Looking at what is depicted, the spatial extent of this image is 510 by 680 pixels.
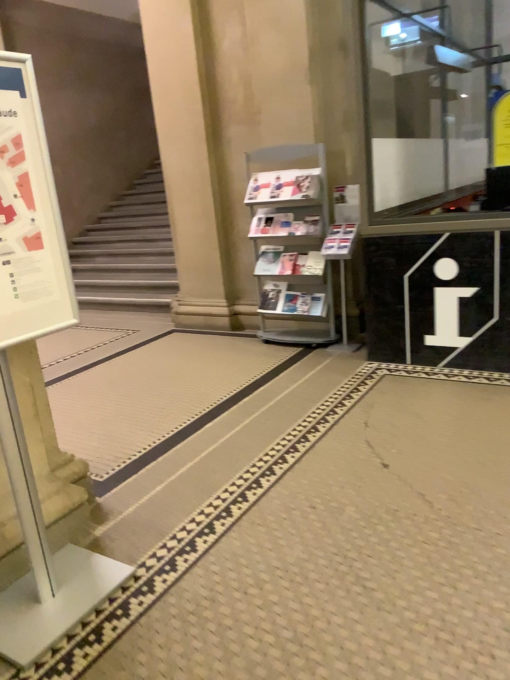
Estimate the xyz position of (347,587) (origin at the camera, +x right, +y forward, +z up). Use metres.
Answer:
(0.32, 1.92, -0.87)

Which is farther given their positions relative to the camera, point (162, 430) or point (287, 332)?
point (287, 332)

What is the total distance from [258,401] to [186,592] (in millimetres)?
1740

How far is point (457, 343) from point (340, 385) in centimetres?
83

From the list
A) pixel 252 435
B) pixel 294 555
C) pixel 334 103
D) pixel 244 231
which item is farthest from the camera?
pixel 244 231

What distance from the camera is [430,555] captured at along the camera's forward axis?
2.03m

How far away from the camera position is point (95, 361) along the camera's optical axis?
484cm

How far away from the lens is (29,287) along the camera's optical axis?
5.88ft

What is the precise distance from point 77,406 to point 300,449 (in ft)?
5.59

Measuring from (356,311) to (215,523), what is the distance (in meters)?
2.56

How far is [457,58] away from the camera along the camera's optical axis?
169 inches

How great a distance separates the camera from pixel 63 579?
2.05 metres

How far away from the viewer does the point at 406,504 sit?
235 centimetres

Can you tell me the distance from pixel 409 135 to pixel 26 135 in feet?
12.7

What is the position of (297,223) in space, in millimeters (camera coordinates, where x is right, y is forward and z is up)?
(351, 4523, 880)

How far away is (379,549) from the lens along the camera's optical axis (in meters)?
2.09

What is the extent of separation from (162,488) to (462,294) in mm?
2258

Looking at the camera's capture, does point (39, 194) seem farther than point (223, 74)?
No

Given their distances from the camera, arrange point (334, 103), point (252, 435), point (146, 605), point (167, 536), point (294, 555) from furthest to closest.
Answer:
point (334, 103) > point (252, 435) > point (167, 536) > point (294, 555) > point (146, 605)

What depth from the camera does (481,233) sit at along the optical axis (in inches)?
140

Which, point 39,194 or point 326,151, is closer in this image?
point 39,194

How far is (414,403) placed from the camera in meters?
3.35

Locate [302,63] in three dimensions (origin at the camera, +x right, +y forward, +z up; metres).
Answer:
(0.39, 4.43, 2.12)
